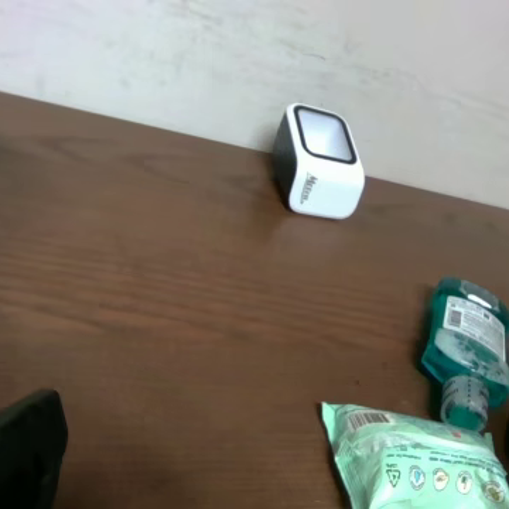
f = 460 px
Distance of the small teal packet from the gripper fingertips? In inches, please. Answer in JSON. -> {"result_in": 7.9}
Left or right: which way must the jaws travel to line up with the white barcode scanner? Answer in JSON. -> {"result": "right"}
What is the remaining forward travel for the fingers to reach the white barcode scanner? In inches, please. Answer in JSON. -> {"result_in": 16.0}
